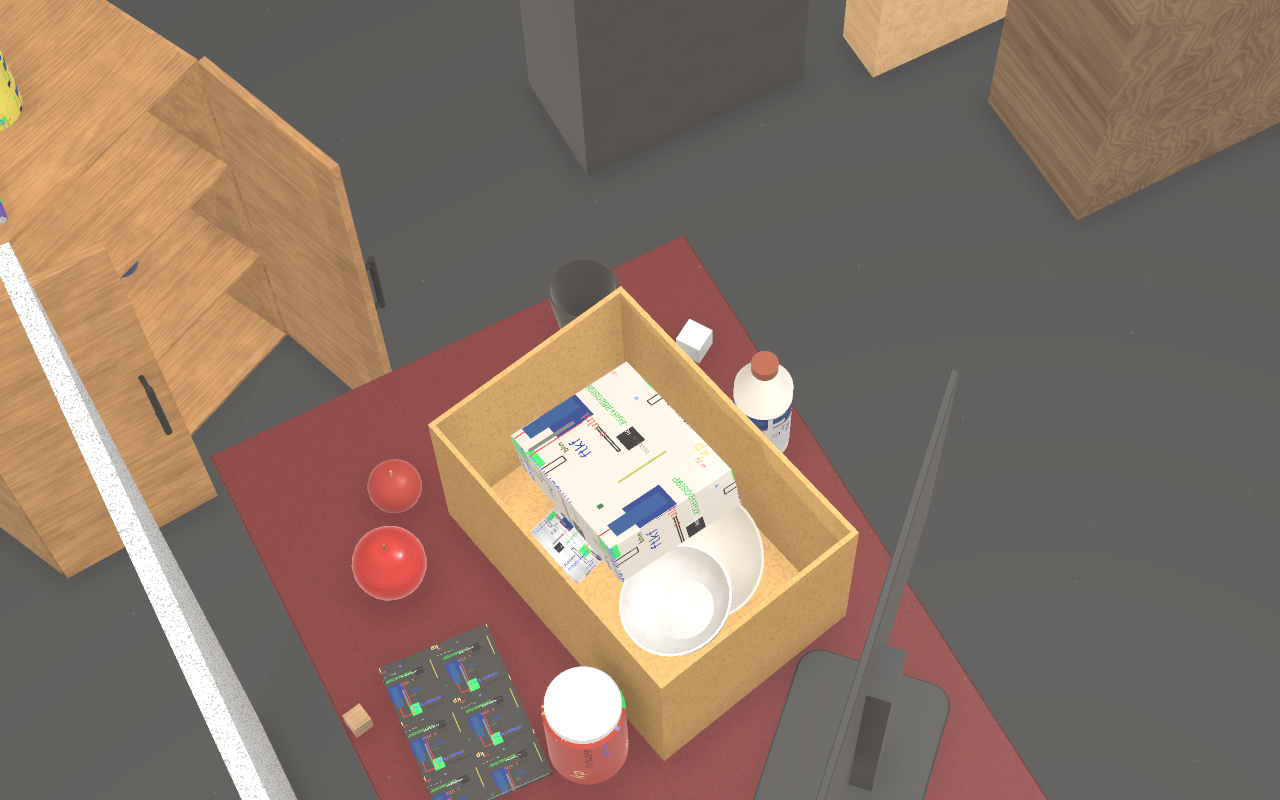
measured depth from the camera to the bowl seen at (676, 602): 231cm
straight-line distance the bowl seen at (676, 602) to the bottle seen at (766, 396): 25cm
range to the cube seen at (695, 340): 253cm
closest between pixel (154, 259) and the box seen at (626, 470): the box seen at (626, 470)
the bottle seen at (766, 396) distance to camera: 237cm
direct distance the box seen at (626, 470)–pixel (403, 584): 30cm
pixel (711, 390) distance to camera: 229cm
